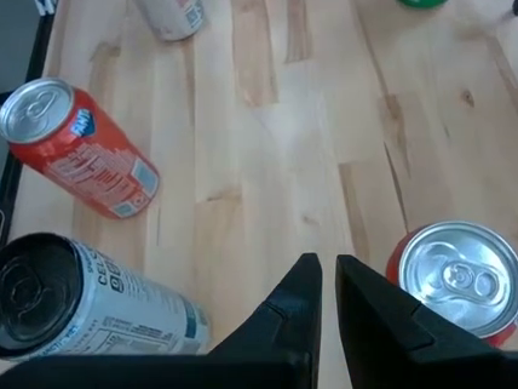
[request] tcp to the red can seen at (454, 263) along the approach axis, how far
[reply] About 6.2 cm.
[request] Quick one: is the red can seen at (454, 263) leftward of the tool tip?
[reply] no
